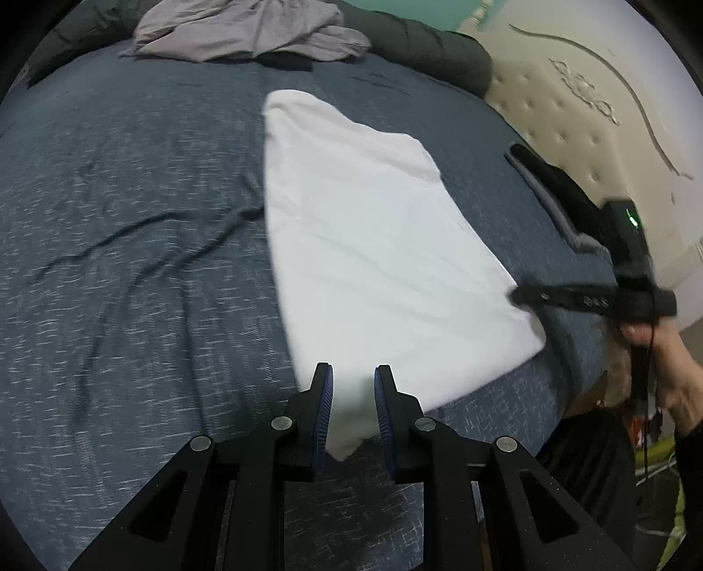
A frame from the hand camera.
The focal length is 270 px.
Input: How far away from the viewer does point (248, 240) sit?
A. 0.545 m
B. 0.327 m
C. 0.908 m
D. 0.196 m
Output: D
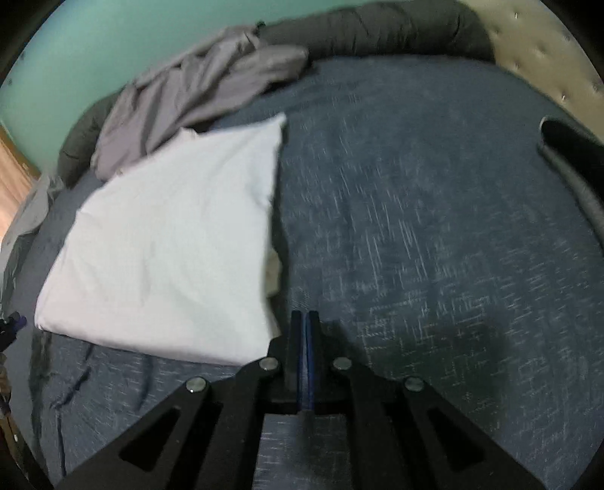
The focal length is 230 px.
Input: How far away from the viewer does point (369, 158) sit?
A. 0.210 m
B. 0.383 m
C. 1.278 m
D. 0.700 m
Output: A
